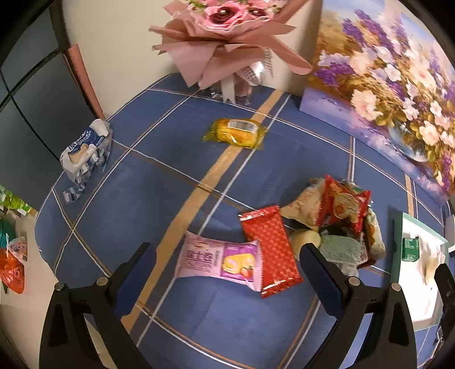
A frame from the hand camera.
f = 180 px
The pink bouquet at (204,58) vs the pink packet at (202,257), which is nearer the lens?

pink packet

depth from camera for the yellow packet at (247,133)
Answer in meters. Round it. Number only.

0.28

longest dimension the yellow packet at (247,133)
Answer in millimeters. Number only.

98

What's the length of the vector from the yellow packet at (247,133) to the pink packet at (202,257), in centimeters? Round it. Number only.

21

